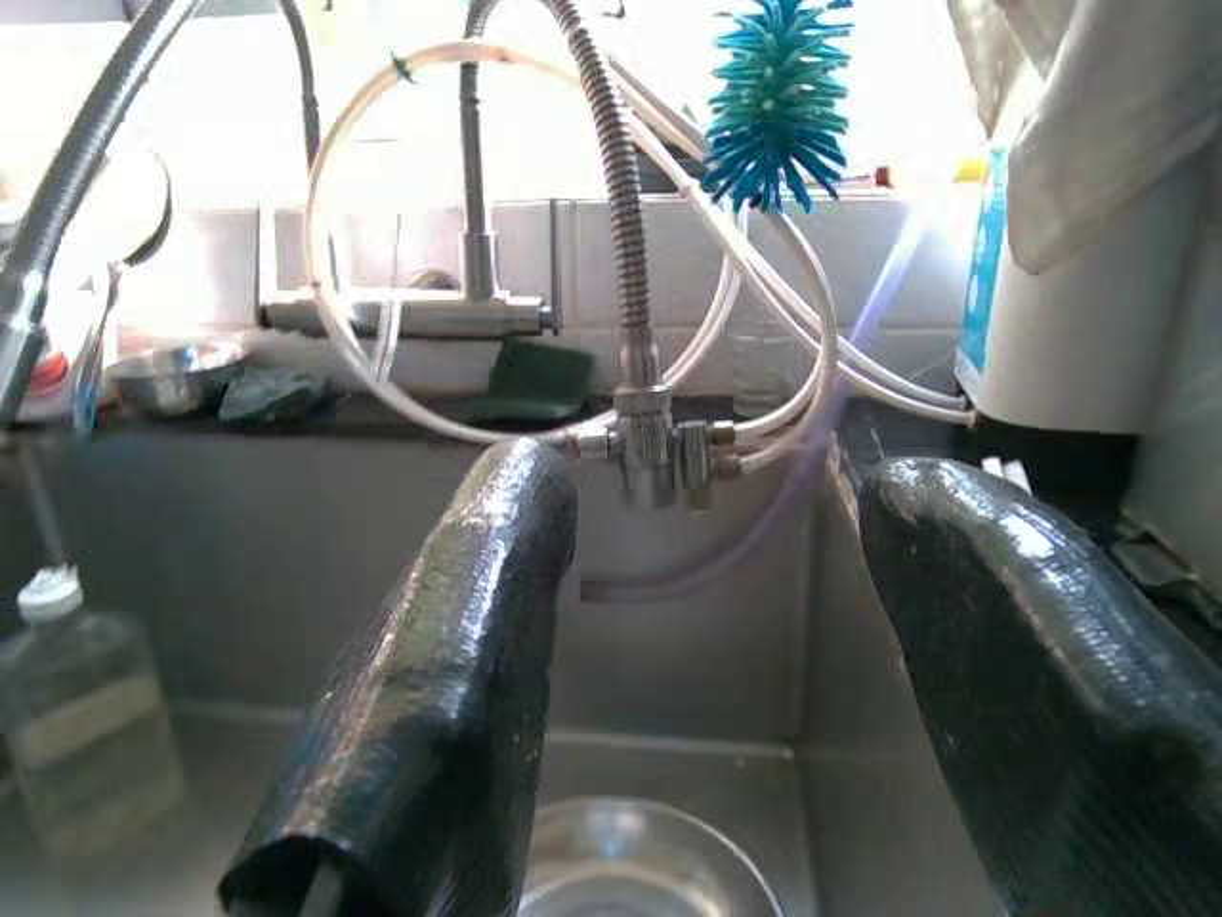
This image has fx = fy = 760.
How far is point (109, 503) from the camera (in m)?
0.494
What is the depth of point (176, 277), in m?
0.490
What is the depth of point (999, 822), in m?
0.069
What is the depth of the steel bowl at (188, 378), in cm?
47.3
